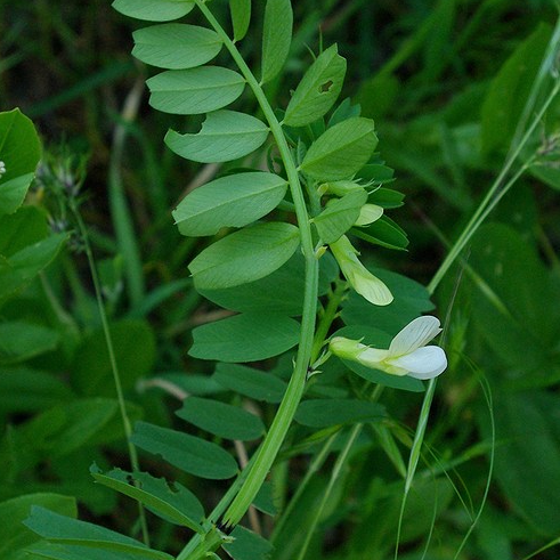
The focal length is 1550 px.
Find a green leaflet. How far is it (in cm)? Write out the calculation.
Position in the image: (229, 202)
Endpoints: (175, 220), (287, 183)
Size in the image = sqrt((287 - 175)^2 + (220 - 183)^2) = 118 px
Physical size: about 2.1 cm
Distance = focal length * physical size / size in the image = 1550 * 2.1 / 118 = 27.6 cm
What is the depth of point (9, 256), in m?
0.314
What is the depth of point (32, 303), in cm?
35.6
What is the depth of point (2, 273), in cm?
30.9
